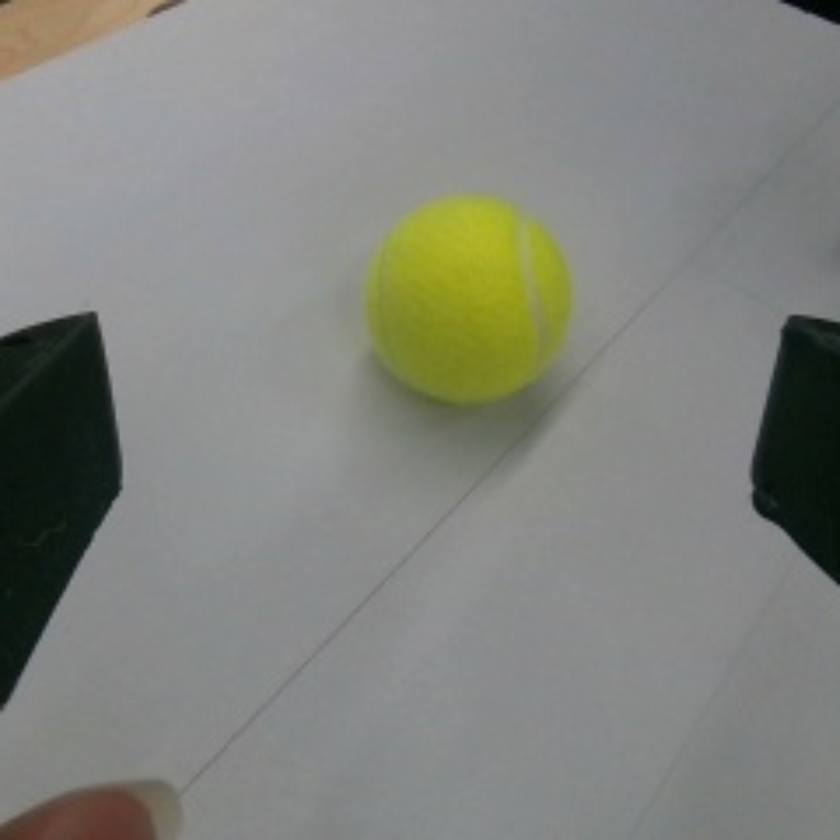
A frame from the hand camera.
check: width of the fuzzy yellow-green tennis ball at (467, 295) < 3 centimetres? (yes/no) Answer: no
Give me the range from the camera to the fuzzy yellow-green tennis ball at (467, 295). Answer in centimetres. A rough figure will do. Don't use digits. Answer: twenty-two centimetres
